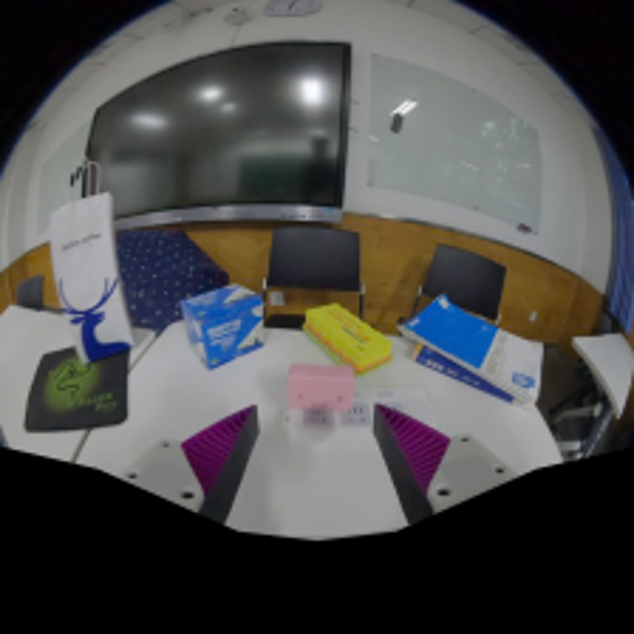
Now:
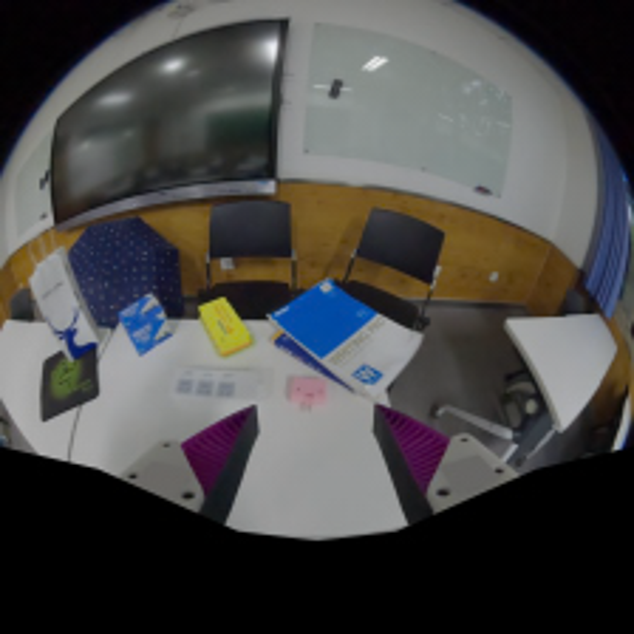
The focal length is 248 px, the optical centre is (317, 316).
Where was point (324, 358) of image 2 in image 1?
[480, 367]
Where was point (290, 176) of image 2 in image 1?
[354, 208]
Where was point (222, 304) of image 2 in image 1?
[339, 310]
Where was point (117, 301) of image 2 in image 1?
[153, 315]
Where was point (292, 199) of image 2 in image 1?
[355, 233]
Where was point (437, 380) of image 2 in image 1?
hidden
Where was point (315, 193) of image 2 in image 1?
[378, 228]
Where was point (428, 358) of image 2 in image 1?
hidden
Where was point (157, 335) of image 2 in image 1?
[243, 341]
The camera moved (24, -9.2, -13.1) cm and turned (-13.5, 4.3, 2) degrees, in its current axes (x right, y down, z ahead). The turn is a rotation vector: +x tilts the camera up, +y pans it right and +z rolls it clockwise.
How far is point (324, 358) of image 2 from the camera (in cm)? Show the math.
Same point in image 1: (480, 367)
Lens distortion: too large to triangulate
Depth ≈ 51.2 cm
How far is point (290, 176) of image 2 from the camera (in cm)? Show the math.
Same point in image 1: (354, 208)
Lens distortion: too large to triangulate
Depth ≈ 127.0 cm
